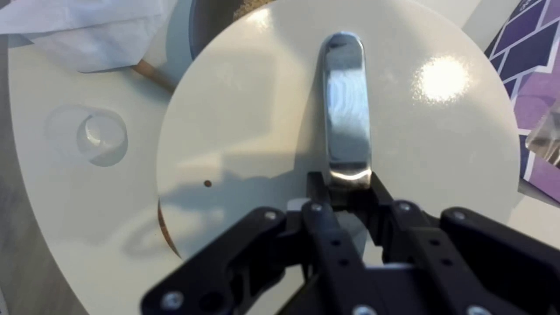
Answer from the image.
Q: Ignore everything else; how wide is the shiny metal strap handle?
A: I'd say 21 mm.
Q: At what distance from the camera does the shiny metal strap handle appear?
A: Somewhere near 158 mm.
Q: Estimate the actual length of the shiny metal strap handle.
A: 80 mm or so.
